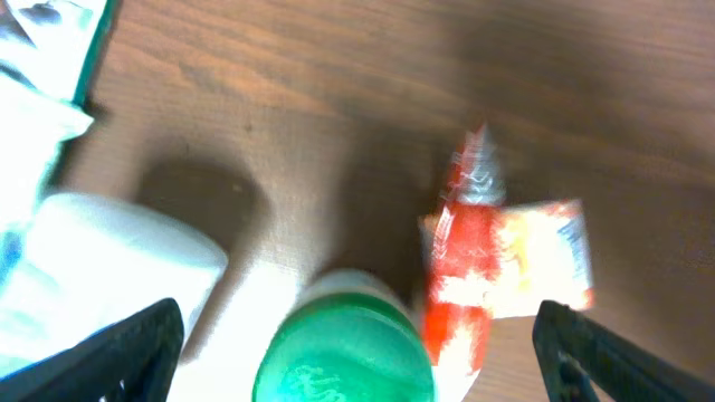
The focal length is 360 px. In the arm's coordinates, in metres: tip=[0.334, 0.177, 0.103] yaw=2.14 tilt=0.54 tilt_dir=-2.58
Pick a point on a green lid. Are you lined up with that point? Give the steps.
Green lid: at (346, 356)
Going straight down, the gripper lands at: (353, 308)
Offset right in the picture ≈ -0.002 m
Offset up in the picture ≈ -0.016 m
Picture right, in the arm's axes = (cos(yaw), sin(yaw)) = (cos(2.14), sin(2.14)) = (-0.539, 0.842)
Picture up, in the arm's axes = (-sin(yaw), cos(yaw)) = (-0.842, -0.539)
Move = offset right × picture right + offset up × picture up = -0.002 × (-0.539, 0.842) + (-0.016) × (-0.842, -0.539) = (0.015, 0.007) m
New position = tip + move = (0.334, 0.177) + (0.015, 0.007) = (0.349, 0.184) m
Length of the move = √(0.015² + 0.007²) = 0.017 m
Lined up (within 0.02 m)? 0.017 < 0.02, so yes
